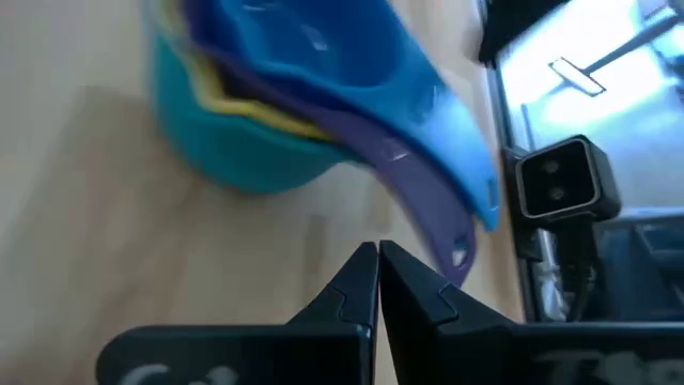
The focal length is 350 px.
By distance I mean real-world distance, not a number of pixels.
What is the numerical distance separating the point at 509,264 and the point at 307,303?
0.15m

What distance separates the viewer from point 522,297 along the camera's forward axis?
22.1 centimetres

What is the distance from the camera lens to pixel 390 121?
0.11m

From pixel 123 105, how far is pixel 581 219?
248mm

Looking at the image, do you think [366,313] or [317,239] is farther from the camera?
[317,239]

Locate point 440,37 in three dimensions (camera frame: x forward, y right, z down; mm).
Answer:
(278, 78, -127)

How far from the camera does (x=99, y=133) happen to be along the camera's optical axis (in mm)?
124

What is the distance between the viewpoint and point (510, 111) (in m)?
0.29

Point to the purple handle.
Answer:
(422, 209)

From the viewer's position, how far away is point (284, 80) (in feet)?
0.32

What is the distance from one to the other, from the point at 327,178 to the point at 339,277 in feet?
0.33

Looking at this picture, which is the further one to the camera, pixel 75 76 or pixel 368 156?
pixel 75 76

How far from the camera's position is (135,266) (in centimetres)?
11.7

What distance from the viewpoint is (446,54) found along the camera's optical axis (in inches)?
10.80

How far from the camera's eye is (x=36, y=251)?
10.4 cm

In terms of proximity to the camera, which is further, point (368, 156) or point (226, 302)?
point (226, 302)

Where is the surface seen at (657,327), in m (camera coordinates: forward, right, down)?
(0.035, 0.032, 0.013)

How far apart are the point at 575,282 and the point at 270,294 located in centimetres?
18.8
